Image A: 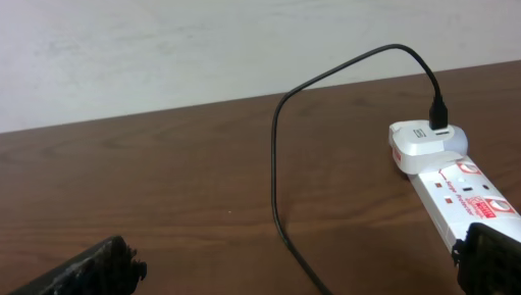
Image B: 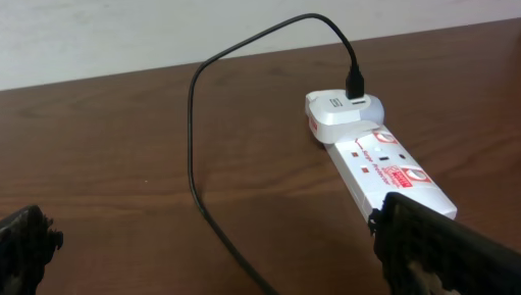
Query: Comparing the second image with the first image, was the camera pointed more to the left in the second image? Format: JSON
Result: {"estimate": "no"}
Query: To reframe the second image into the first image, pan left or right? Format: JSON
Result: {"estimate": "left"}
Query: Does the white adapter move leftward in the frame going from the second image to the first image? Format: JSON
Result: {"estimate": "no"}
